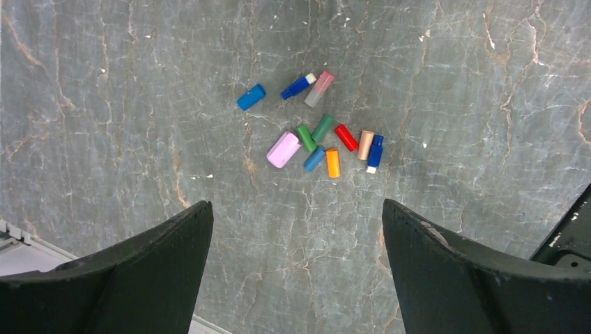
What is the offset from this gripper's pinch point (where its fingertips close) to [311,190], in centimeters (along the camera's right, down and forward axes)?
(1.6, 0.8, 21.1)

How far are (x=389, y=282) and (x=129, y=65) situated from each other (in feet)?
1.362

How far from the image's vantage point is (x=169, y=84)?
1.176 feet

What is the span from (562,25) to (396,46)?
0.465ft

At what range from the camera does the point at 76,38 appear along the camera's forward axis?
365mm

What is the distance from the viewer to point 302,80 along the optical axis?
31.3cm

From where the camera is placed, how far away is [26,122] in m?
0.418

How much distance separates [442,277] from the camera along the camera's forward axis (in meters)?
0.085

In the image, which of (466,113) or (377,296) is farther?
(377,296)

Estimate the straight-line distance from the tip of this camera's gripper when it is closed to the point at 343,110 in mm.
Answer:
200

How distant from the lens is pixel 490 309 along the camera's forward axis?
6.4 centimetres

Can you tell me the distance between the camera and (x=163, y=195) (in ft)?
1.333

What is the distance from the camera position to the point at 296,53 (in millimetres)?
319

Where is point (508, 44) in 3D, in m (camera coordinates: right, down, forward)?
(0.194, -0.115, 0.278)

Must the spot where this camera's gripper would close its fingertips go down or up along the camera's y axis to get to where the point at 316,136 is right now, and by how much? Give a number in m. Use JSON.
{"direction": "up", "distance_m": 0.053}

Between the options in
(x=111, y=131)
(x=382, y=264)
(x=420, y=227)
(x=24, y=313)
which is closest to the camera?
(x=24, y=313)

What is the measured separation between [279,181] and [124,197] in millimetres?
230

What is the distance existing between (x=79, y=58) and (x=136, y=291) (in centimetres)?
41.1

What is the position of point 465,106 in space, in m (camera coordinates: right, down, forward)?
(0.166, -0.062, 0.300)

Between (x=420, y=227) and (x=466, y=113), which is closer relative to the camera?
(x=420, y=227)

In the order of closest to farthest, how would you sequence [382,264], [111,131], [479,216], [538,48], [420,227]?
1. [420,227]
2. [538,48]
3. [479,216]
4. [382,264]
5. [111,131]

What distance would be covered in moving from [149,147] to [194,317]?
0.881 ft

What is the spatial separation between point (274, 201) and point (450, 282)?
30.3 centimetres

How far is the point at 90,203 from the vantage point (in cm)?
43.7

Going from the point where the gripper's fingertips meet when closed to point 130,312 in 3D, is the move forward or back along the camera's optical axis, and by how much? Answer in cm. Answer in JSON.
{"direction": "back", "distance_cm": 7.3}

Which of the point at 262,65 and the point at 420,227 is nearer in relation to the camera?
the point at 420,227

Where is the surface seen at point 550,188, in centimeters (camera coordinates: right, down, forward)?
(25.7, 2.1, 30.6)
